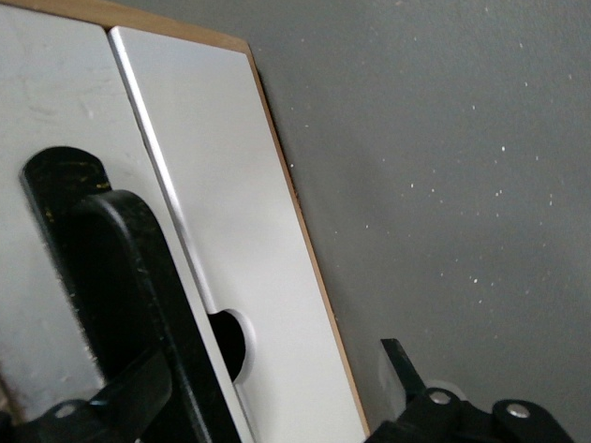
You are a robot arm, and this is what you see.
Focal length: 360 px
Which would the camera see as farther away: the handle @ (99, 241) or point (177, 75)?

point (177, 75)

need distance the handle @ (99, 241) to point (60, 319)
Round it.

approximately 3 cm

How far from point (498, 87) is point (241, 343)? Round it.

approximately 19 cm

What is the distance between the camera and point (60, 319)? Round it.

approximately 12 cm

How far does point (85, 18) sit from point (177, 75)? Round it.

approximately 4 cm

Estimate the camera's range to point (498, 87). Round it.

approximately 19 cm

